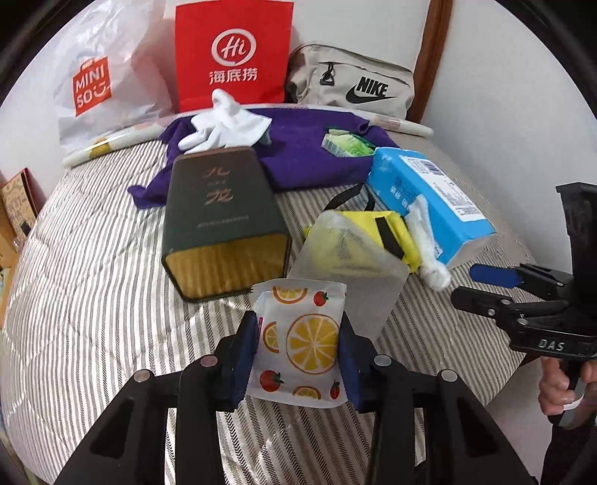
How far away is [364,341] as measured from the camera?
90 mm

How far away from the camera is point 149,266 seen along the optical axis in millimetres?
175

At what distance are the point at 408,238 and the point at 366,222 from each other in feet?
0.14

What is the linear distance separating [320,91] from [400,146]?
21.1 centimetres

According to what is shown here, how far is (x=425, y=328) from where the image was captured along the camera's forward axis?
0.17 metres

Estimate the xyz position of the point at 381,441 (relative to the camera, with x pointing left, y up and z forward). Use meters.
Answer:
(-0.022, -0.047, 0.042)

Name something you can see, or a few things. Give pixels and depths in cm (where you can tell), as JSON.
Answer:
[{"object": "red bag", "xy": [233, 56]}, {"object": "striped bed", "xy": [93, 298]}, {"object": "purple cloth", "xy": [306, 149], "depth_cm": 31.8}, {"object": "dark green tin", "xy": [220, 220], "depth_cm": 13.0}, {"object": "white mesh pouch", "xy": [355, 269]}, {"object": "fruit-print packet", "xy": [300, 343], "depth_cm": 10.2}]

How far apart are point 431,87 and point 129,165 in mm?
877

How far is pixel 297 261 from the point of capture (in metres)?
0.17

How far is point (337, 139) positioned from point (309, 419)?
333mm

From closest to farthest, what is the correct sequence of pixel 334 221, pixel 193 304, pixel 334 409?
pixel 334 409
pixel 193 304
pixel 334 221

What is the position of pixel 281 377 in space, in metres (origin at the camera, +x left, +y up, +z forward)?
(0.007, -0.056, 0.099)

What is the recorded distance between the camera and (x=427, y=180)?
0.686 feet

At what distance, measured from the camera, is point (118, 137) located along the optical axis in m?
0.28

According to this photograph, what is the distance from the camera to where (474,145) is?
46.4cm

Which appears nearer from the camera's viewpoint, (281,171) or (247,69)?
(281,171)

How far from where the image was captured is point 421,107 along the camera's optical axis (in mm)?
580

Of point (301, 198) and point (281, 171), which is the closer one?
point (281, 171)
